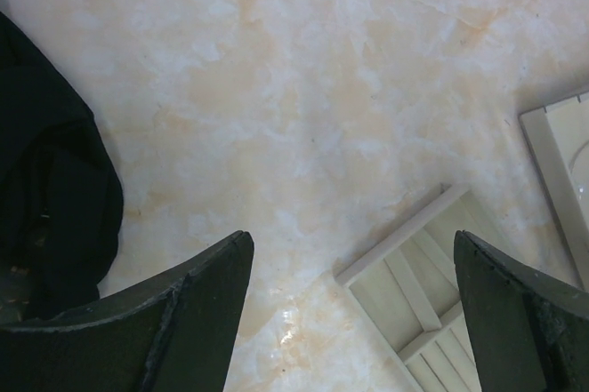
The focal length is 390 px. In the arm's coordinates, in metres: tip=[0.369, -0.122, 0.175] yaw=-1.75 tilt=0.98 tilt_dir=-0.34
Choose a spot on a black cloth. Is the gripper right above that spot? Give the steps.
Black cloth: at (44, 188)
Going straight down, the gripper lands at: (306, 233)
Gap right in the image ≈ -0.162 m
Gap up in the image ≈ 0.028 m
Image right, in the arm's axes = (cos(yaw), sin(yaw)) = (cos(-1.75), sin(-1.75)) = (-0.178, -0.984)
Image up, in the arm's axes = (-sin(yaw), cos(yaw)) = (0.984, -0.178)
Move = gap right × image right + gap up × image up = -0.162 × (-0.178, -0.984) + 0.028 × (0.984, -0.178) = (0.056, 0.154) m
New position = tip + move = (0.369, -0.122) + (0.056, 0.154) = (0.425, 0.032) m
Length of the move = √(0.056² + 0.154²) = 0.164 m
Lined up (within 0.02 m)? 0.164 ≥ 0.02, so no
